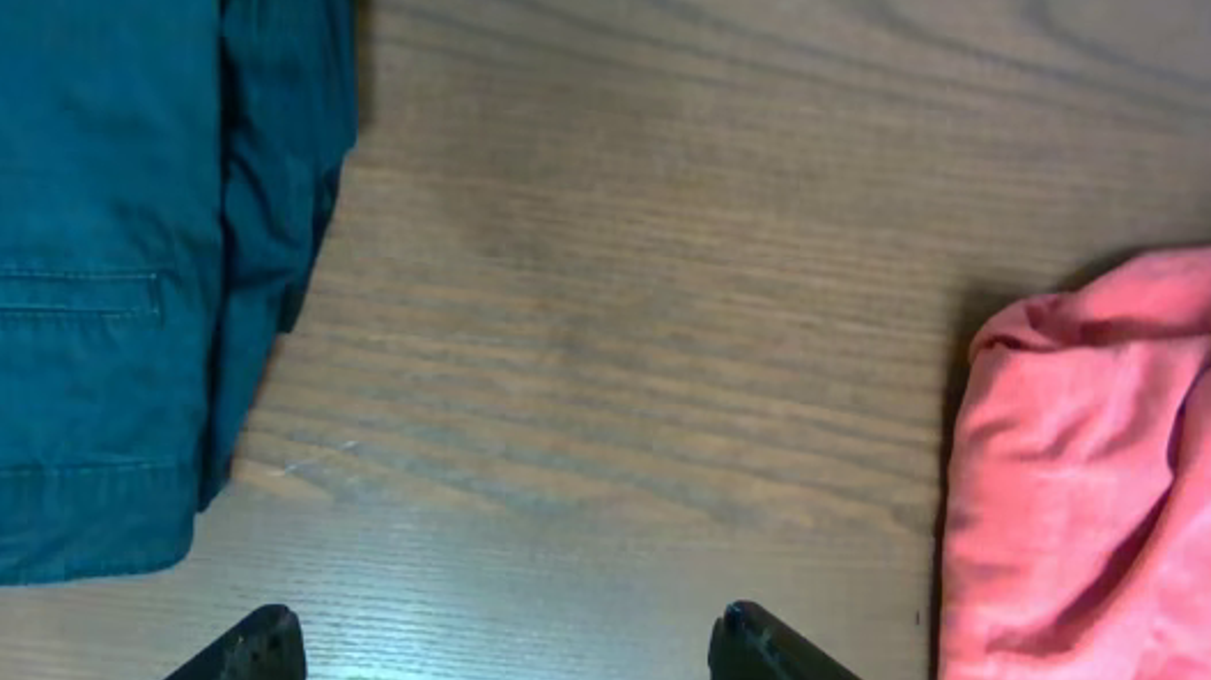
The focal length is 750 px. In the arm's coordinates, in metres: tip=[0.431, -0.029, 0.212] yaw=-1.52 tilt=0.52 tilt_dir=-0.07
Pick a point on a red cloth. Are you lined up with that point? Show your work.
Red cloth: at (1090, 616)
Where the gripper would land: (470, 491)
Offset right in the picture ≈ 0.259 m
Offset up in the picture ≈ -0.050 m
Picture right, in the arm's axes = (cos(yaw), sin(yaw)) = (cos(-1.52), sin(-1.52)) = (0.051, -0.999)
Picture up, in the arm's axes = (-sin(yaw), cos(yaw)) = (0.999, 0.051)
Move = offset right × picture right + offset up × picture up = 0.259 × (0.051, -0.999) + (-0.050) × (0.999, 0.051) = (-0.037, -0.261) m
Goal = tip + move = (0.431, -0.029) + (-0.037, -0.261) = (0.394, -0.290) m
Distance to move = √((-0.037)² + (-0.261)²) = 0.264 m
Lined up (within 0.02 m)? 0.264 ≥ 0.02, so no
